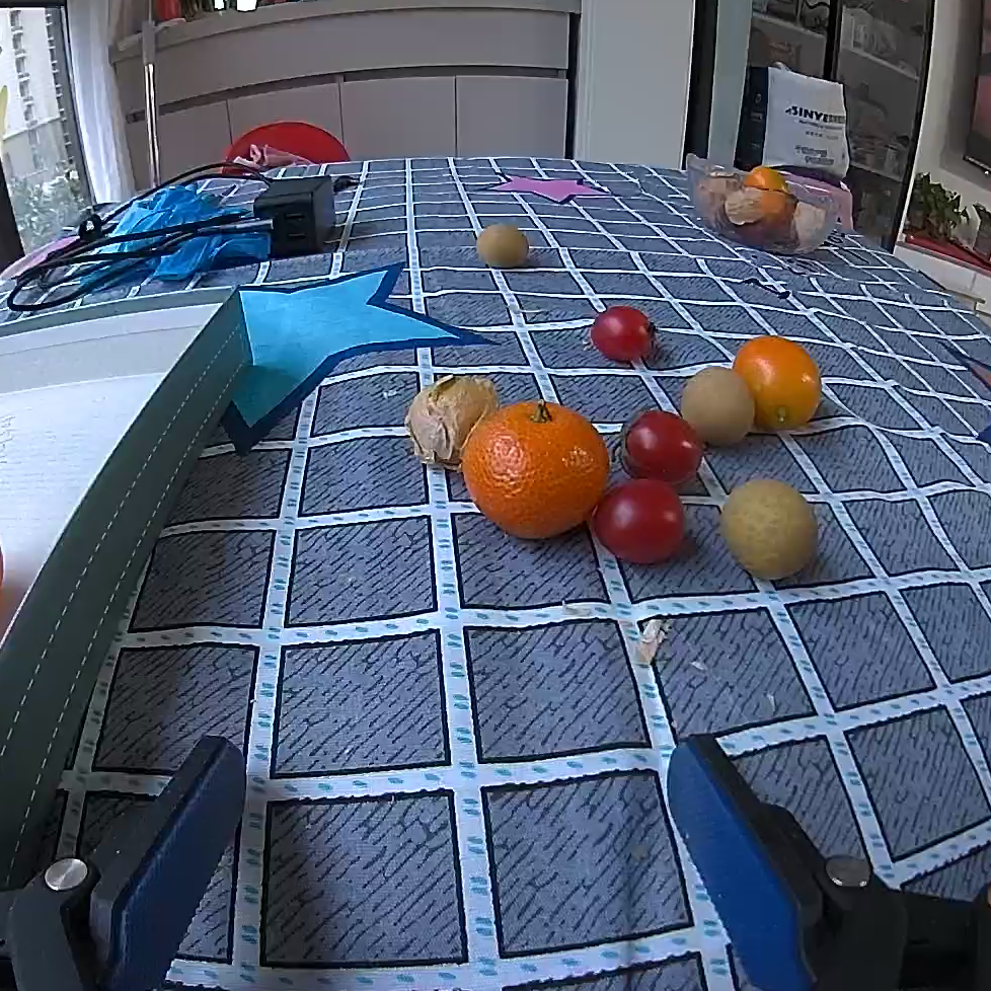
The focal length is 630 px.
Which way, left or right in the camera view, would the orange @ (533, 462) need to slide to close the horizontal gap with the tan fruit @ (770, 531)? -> Right
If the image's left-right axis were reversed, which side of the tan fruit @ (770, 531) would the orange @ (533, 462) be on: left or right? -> Right
